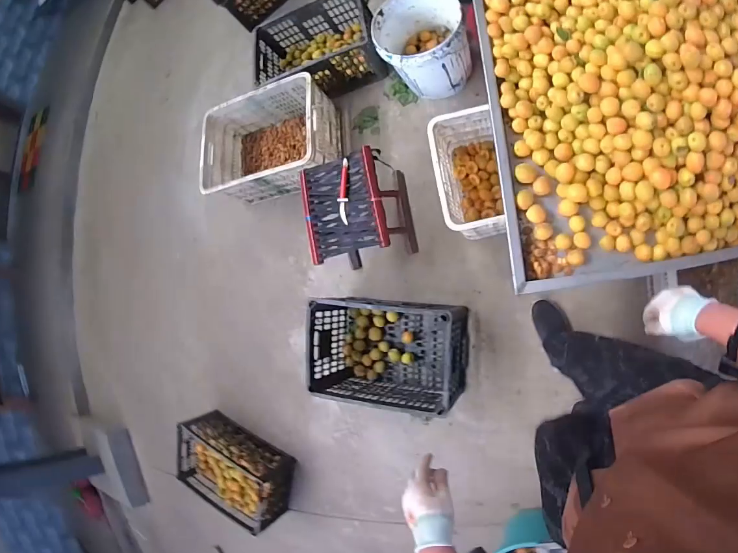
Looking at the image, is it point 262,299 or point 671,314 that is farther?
point 262,299

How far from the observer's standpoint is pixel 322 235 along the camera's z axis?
1.202m

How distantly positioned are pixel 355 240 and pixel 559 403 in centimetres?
83.0

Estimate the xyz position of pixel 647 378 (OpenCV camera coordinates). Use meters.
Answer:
(0.416, 0.180, 0.498)

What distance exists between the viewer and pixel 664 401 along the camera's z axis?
0.398 m

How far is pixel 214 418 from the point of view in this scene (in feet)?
5.250

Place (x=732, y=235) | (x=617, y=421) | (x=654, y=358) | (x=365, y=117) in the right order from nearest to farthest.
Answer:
(x=617, y=421), (x=654, y=358), (x=732, y=235), (x=365, y=117)

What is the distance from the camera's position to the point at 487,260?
1.282 meters

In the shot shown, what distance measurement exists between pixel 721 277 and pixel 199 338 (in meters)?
2.040

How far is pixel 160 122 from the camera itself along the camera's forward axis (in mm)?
1730

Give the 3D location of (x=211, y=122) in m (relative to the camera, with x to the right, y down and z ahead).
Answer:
(-0.653, -0.559, 1.409)

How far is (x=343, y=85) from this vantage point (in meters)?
1.434

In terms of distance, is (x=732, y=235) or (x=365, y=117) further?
(x=365, y=117)

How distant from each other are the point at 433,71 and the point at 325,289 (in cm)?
83.7

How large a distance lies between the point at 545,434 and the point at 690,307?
444mm

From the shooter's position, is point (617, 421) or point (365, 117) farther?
point (365, 117)

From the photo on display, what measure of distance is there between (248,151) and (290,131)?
22.3 centimetres

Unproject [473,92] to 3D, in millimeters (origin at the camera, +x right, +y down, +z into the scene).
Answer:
(370, -685, 1335)

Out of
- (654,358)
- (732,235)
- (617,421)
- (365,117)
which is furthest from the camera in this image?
(365,117)

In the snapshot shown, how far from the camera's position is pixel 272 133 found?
156.2cm

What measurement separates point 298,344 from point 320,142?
0.728 meters

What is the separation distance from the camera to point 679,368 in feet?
1.485

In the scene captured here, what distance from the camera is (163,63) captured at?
1.631 metres
